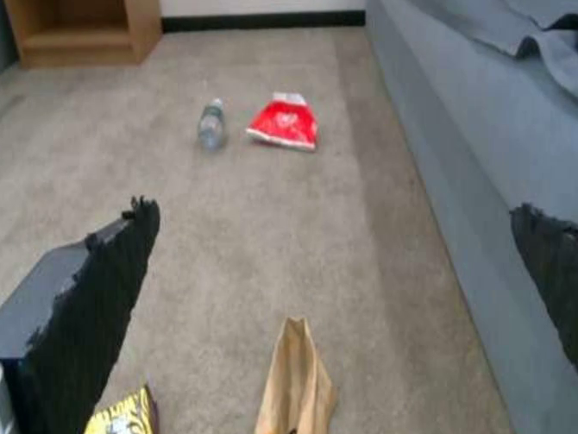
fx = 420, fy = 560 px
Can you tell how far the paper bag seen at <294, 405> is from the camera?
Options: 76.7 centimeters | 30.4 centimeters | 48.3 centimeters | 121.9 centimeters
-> 48.3 centimeters
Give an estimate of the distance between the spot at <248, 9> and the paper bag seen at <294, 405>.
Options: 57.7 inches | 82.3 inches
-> 57.7 inches
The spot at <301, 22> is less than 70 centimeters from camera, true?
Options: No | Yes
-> No
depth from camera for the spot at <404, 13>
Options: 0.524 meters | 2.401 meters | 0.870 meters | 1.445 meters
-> 0.870 meters
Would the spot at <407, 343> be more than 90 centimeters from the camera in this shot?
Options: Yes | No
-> No
